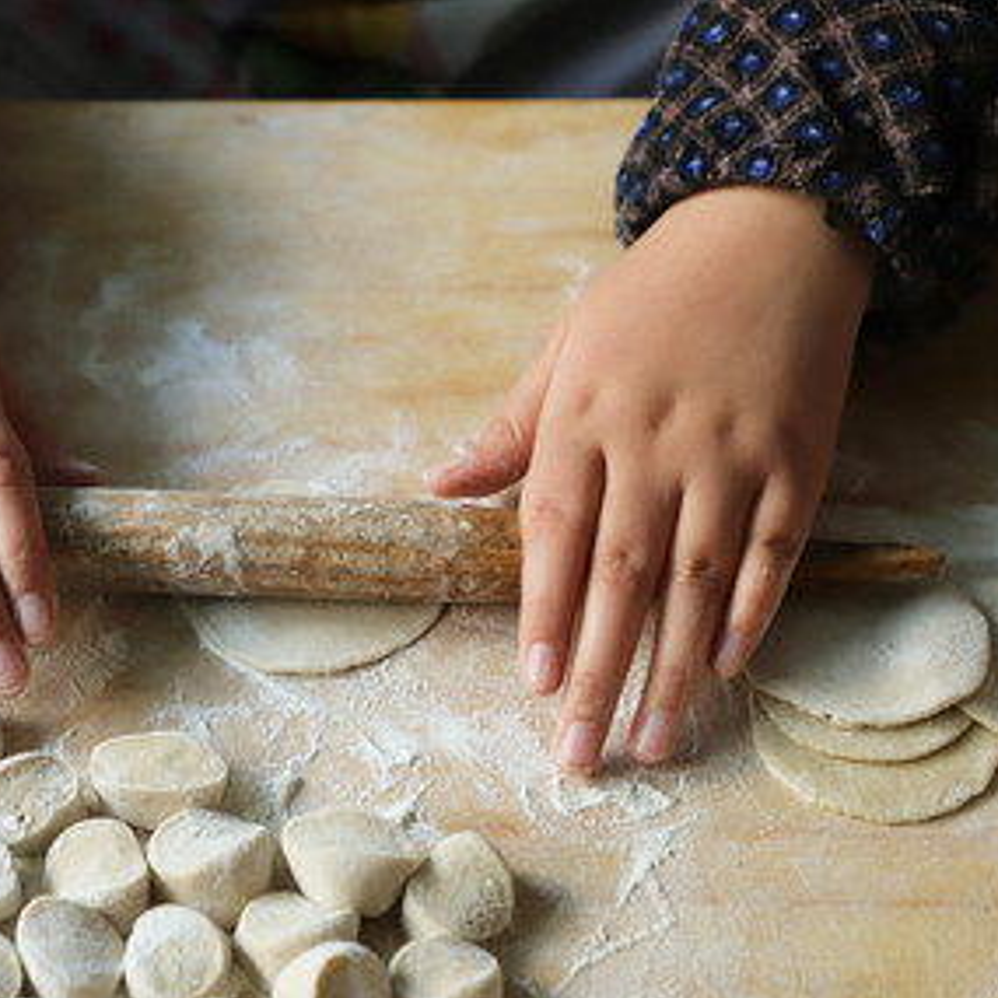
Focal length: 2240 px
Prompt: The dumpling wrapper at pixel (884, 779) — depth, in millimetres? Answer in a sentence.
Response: The depth of the dumpling wrapper at pixel (884, 779) is 513mm.

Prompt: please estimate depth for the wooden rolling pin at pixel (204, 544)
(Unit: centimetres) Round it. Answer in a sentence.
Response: The z-distance from the camera to the wooden rolling pin at pixel (204, 544) is 53cm.

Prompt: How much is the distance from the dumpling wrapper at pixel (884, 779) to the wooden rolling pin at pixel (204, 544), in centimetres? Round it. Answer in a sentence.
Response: In the real scene, the dumpling wrapper at pixel (884, 779) and the wooden rolling pin at pixel (204, 544) are separated by 17cm, point to point.

